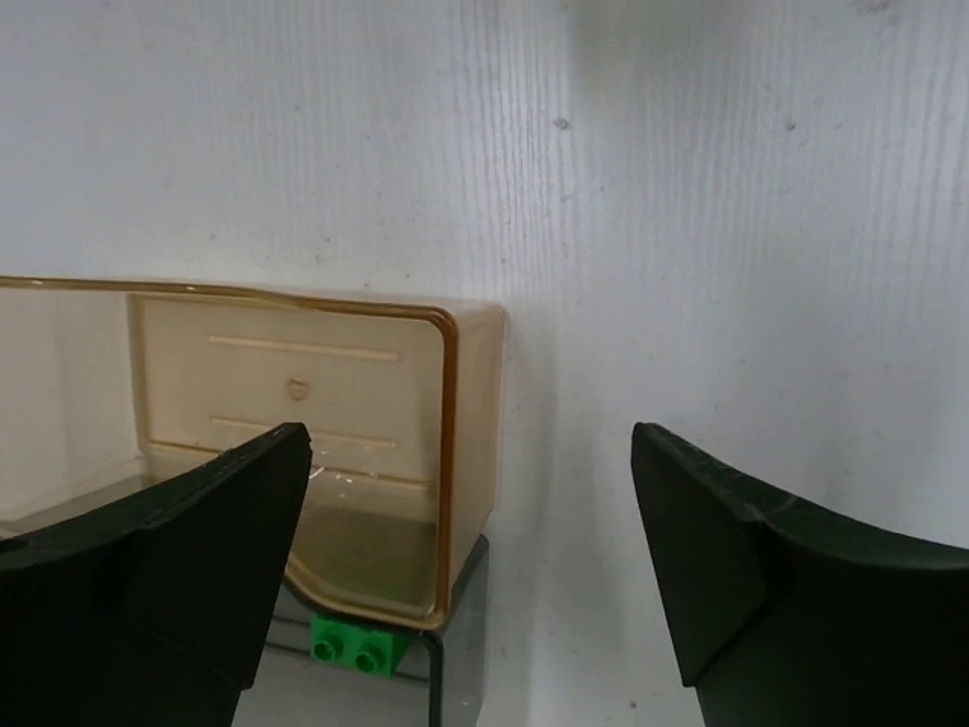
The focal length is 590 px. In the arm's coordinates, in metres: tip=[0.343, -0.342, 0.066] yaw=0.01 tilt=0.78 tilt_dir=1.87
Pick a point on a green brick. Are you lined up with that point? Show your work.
Green brick: at (371, 652)
Where the gripper would land, going straight down: (512, 399)
Gap right in the image ~ -0.044 m
Gap up in the image ~ -0.086 m
Image right, in the arm's axes = (cos(yaw), sin(yaw)) = (cos(0.01), sin(0.01)) = (1.000, 0.010)
Image up, in the arm's axes = (-sin(yaw), cos(yaw)) = (-0.010, 1.000)
Move = gap right * image right + gap up * image up = -0.044 * (1.000, 0.010) + (-0.086) * (-0.010, 1.000) = (-0.043, -0.086) m
Target = tip + move = (0.343, -0.342) + (-0.043, -0.086) = (0.300, -0.428) m
Length of the move = sqrt((-0.043)**2 + (-0.086)**2) = 0.096 m
Lined up (within 0.02 m)? 0.096 >= 0.02, so no
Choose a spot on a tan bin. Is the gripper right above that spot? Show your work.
Tan bin: at (137, 379)
Where the gripper would land, going straight down: (512, 399)
Gap right in the image ~ -0.150 m
Gap up in the image ~ 0.002 m
Image right, in the arm's axes = (cos(yaw), sin(yaw)) = (cos(0.01), sin(0.01)) = (1.000, 0.010)
Image up, in the arm's axes = (-sin(yaw), cos(yaw)) = (-0.010, 1.000)
Move = gap right * image right + gap up * image up = -0.150 * (1.000, 0.010) + 0.002 * (-0.010, 1.000) = (-0.150, 0.001) m
Target = tip + move = (0.343, -0.342) + (-0.150, 0.001) = (0.193, -0.341) m
Length of the move = sqrt((-0.150)**2 + 0.001**2) = 0.150 m
Lined up (within 0.02 m)? 0.150 >= 0.02, so no
